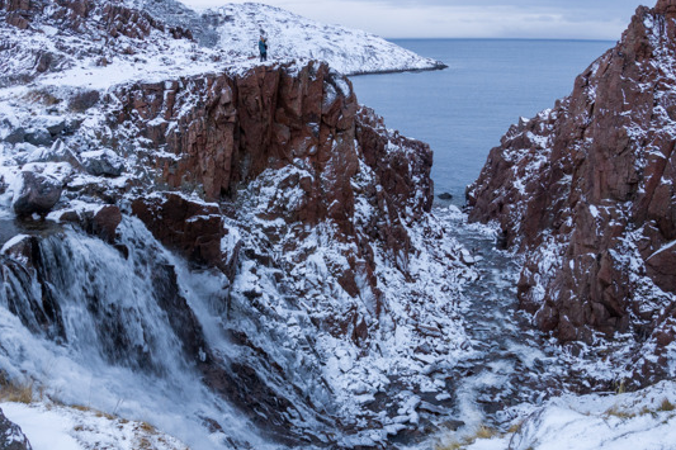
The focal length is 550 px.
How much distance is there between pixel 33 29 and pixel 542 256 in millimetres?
30148

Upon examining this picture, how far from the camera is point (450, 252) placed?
34.6 metres

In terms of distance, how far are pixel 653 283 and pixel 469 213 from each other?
76.8 feet

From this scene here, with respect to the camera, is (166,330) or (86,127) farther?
(86,127)

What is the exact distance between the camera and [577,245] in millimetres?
25858

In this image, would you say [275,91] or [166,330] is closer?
[166,330]

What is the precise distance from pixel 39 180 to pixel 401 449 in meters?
13.3

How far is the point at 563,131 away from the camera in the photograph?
111ft

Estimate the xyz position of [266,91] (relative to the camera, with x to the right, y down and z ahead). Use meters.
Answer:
(-3.12, -5.84, 24.26)

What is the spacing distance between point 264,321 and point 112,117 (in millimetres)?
10202

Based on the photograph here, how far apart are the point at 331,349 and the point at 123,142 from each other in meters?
11.4

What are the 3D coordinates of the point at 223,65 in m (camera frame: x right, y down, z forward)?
(-5.25, -7.34, 25.43)

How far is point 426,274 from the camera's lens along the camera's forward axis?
30.1m

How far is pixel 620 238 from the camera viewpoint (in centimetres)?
2406

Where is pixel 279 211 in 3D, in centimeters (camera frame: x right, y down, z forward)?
(-255, -60, 2398)

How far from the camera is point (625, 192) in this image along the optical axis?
2477 centimetres

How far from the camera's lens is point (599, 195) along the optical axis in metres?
25.7

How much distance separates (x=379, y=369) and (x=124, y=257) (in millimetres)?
10754

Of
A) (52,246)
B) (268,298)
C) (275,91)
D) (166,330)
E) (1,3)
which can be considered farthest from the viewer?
(1,3)

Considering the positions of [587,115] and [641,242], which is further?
[587,115]

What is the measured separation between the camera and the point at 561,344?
24.6 meters

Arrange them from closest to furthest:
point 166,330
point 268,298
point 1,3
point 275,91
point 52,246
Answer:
point 52,246, point 166,330, point 268,298, point 275,91, point 1,3

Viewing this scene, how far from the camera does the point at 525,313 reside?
91.1 ft
